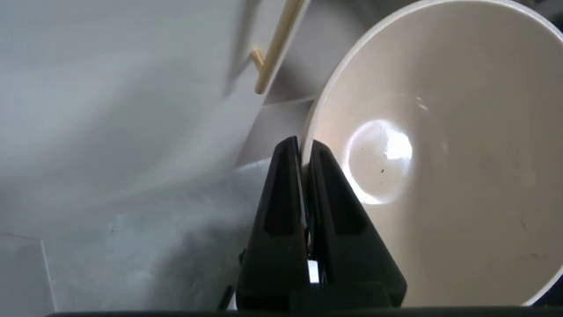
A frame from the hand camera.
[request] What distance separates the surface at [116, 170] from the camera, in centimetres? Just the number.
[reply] 40.6
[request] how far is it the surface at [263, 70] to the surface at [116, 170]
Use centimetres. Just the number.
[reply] 27.4
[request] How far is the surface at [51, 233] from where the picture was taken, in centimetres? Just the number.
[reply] 57.8
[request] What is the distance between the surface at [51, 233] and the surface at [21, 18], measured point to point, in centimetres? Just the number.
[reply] 57.6
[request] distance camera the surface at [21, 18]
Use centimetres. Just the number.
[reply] 15.7
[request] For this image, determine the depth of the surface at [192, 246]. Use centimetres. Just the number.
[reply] 72.8
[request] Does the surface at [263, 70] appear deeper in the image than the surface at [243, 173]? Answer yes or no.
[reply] no
